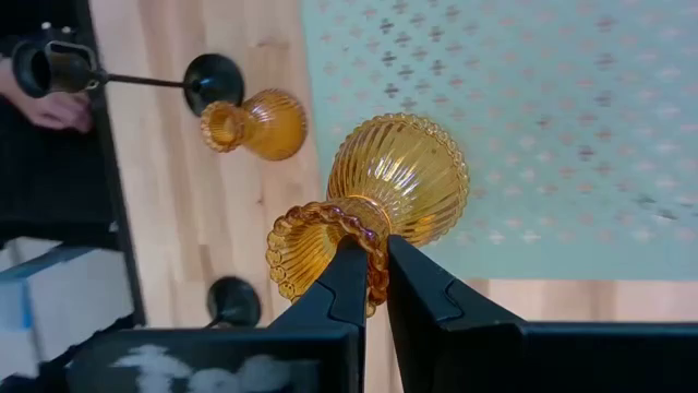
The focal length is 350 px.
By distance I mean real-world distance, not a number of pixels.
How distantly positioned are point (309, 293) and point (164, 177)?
15.33 inches

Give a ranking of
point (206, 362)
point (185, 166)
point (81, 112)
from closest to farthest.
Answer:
1. point (206, 362)
2. point (185, 166)
3. point (81, 112)

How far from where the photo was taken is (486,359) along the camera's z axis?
0.05 m

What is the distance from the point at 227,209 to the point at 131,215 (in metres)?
0.14

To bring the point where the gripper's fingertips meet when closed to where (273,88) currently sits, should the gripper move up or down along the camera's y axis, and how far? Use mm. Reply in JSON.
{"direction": "up", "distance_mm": 122}

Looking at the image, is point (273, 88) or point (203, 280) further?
point (203, 280)

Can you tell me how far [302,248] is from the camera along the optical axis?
4.77 inches

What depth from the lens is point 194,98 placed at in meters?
0.35

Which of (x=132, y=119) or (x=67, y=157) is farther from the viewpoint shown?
(x=67, y=157)

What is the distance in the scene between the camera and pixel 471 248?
0.32 m

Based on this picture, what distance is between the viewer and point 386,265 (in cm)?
9.5

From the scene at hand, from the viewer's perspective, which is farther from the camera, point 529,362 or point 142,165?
point 142,165

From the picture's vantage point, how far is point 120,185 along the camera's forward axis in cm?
42.0

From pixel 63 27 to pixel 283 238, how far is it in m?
0.42

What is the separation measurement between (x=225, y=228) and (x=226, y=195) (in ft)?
0.12

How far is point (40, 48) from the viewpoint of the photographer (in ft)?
0.68

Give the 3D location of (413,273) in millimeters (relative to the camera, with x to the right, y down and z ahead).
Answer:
(15, 17, 79)

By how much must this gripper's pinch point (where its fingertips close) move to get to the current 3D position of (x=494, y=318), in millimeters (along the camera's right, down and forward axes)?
(15, 2, -49)

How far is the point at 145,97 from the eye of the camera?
1.272 feet

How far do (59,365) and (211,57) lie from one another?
531mm

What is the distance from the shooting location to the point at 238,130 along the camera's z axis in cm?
27.0

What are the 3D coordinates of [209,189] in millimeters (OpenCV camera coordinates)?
(-151, -6, 387)

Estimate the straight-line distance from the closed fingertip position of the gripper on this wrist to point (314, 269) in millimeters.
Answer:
26

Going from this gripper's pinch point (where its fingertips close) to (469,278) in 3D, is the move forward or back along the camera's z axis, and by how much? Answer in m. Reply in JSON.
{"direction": "forward", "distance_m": 0.219}

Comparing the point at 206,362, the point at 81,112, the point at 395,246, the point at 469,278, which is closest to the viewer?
the point at 206,362

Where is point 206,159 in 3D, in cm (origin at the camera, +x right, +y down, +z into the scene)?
(-15.2, -3.8, 38.1)

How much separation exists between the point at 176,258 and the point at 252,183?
0.466 ft
